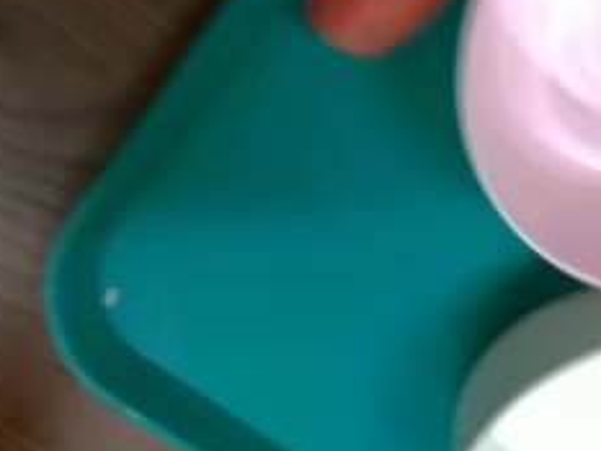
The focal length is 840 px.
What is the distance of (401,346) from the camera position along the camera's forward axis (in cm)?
27.1

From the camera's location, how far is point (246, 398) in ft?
0.905

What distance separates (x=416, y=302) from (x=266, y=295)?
0.151 feet

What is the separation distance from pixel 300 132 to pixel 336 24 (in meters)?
0.041

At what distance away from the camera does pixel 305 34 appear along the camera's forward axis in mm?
229

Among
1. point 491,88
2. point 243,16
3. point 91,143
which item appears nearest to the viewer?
point 491,88

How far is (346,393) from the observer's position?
277mm

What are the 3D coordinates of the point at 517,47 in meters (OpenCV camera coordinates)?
(0.048, -0.040, 0.200)

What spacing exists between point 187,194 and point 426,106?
7.2 cm

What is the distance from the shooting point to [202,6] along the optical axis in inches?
8.92

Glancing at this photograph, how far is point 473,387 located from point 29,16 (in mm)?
172

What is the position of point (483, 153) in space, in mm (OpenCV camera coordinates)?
(39, -16, 192)

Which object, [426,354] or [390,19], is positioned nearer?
[390,19]

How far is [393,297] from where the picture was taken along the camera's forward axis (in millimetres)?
264

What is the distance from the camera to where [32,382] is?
0.273m

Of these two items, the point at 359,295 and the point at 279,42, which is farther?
the point at 359,295

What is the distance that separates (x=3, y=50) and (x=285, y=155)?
0.276 ft

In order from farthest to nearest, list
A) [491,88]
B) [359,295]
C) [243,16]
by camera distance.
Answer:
[359,295]
[243,16]
[491,88]

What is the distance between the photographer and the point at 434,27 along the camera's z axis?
0.230 metres

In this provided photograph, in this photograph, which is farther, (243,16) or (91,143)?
(91,143)

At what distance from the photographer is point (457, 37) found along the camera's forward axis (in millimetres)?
232

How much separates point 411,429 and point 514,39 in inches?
5.56

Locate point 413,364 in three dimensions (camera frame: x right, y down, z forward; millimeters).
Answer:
(35, 45, 275)
